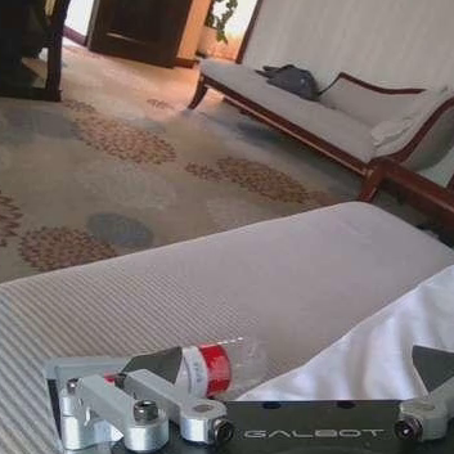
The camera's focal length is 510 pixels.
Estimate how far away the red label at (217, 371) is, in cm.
59.7
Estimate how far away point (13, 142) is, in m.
2.164
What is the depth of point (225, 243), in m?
1.057
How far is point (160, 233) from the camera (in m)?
1.939
